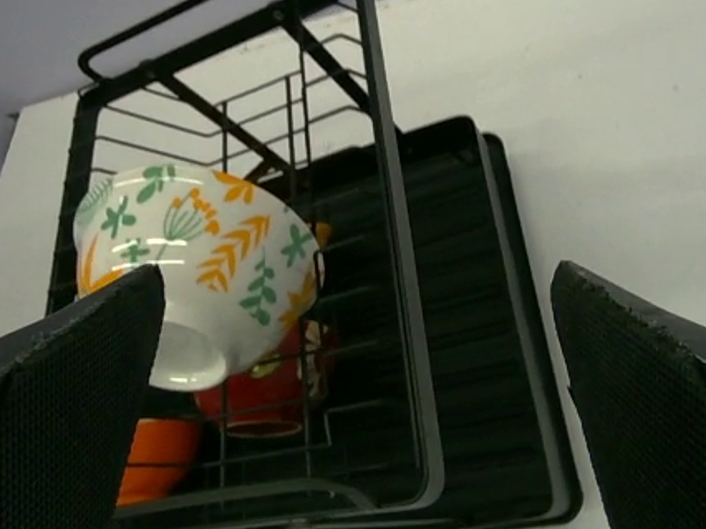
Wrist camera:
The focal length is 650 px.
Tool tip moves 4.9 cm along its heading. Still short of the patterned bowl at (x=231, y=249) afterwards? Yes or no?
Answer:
yes
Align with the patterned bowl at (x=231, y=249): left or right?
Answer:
left
